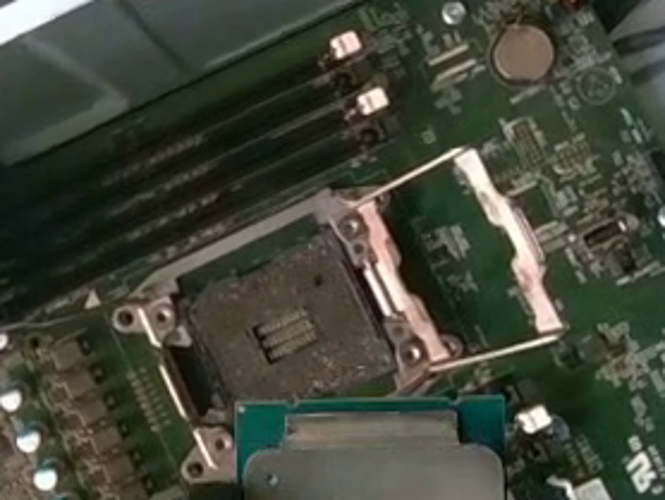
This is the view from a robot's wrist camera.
1. Where along the depth axis is pixel (613, 187), counting from the camera?
12.8 in
2. Estimate how far from the lens pixel (92, 101) is.
12.0 in
3. Please report the distance between the lens and pixel (651, 264).
12.8 in
4. please estimate depth for pixel (166, 147)
12.7 in
5. Give me the range from the camera to pixel (180, 183).
12.7 in
